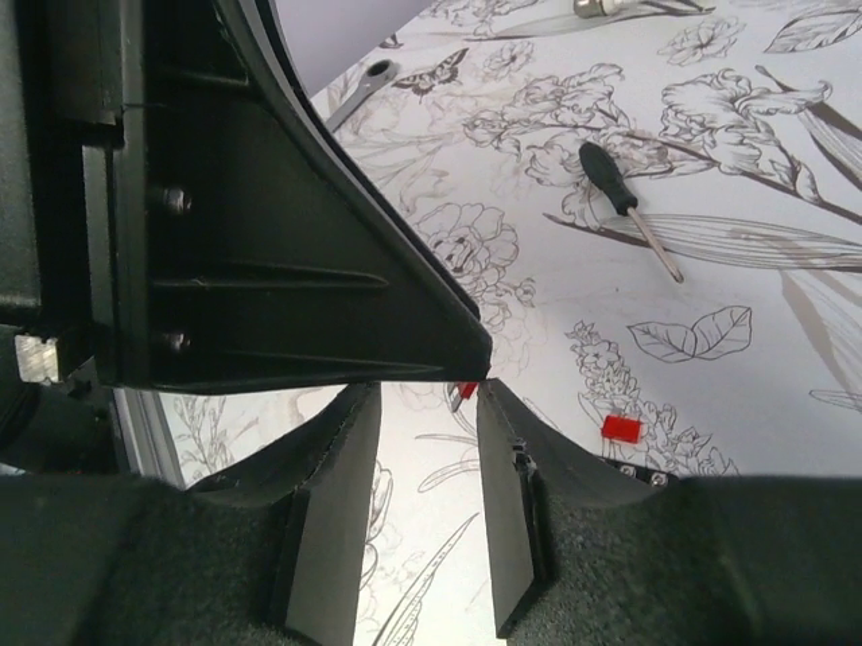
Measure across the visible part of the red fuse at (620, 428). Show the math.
True size ≈ 1.9 cm
Endpoints: (603, 426), (639, 432)
Apparent size = √((639 − 603)² + (432 − 426)²) = 36 px
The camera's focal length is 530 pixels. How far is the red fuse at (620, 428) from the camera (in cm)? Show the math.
Distance from the camera = focal length × true size ÷ apparent size = 530 × 1.9 ÷ 36 = 28.0 cm
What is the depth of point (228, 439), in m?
0.394
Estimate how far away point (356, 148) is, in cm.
54.5
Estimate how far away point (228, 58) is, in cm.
10.0
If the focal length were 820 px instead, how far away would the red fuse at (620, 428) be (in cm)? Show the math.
Distance from the camera = focal length × true size ÷ apparent size = 820 × 1.9 ÷ 36 = 43.3 cm
